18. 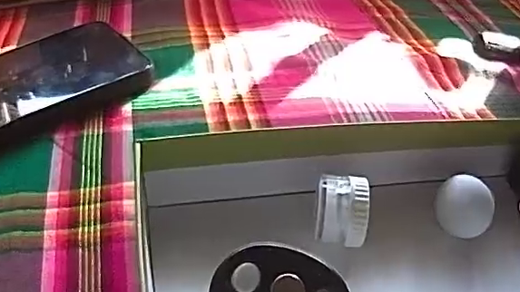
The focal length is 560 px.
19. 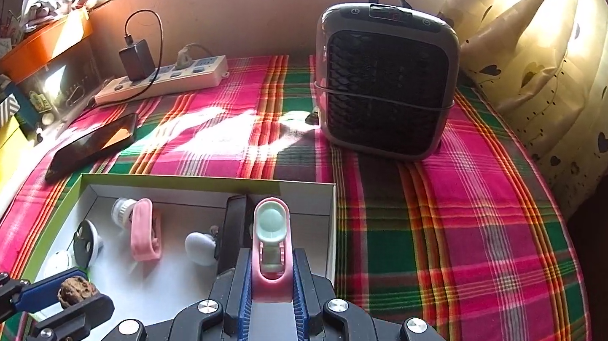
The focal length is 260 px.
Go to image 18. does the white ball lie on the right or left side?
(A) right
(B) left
A
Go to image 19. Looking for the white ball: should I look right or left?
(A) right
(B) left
B
